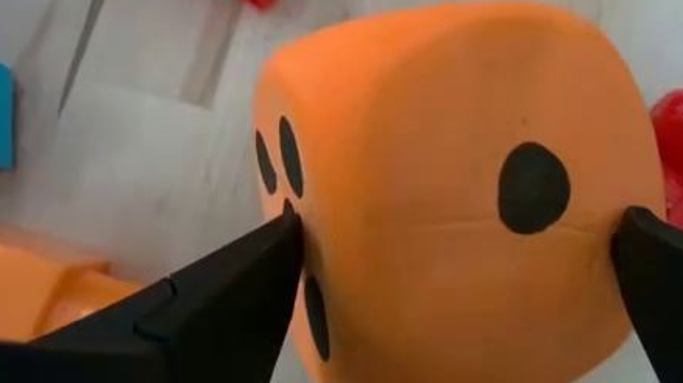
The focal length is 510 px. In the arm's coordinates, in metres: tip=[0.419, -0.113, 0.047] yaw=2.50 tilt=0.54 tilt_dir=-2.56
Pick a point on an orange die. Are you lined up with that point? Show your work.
Orange die: pixel (445, 196)
Where the gripper would land: (458, 232)
Offset right in the picture: about -0.008 m
Offset up in the picture: about 0.006 m
Picture right, in the arm's axes = (cos(yaw), sin(yaw)) = (cos(2.50), sin(2.50)) = (-0.801, 0.598)
Picture up, in the arm's axes = (-sin(yaw), cos(yaw)) = (-0.598, -0.801)
Move = offset right * picture right + offset up * picture up = -0.008 * (-0.801, 0.598) + 0.006 * (-0.598, -0.801) = (0.003, -0.010) m
Goal = tip + move = (0.419, -0.113) + (0.003, -0.010) = (0.422, -0.123) m
Distance to move = sqrt(0.003^2 + (-0.010)^2) = 0.010 m
Lined up (within 0.02 m)? 0.010 < 0.02, so yes
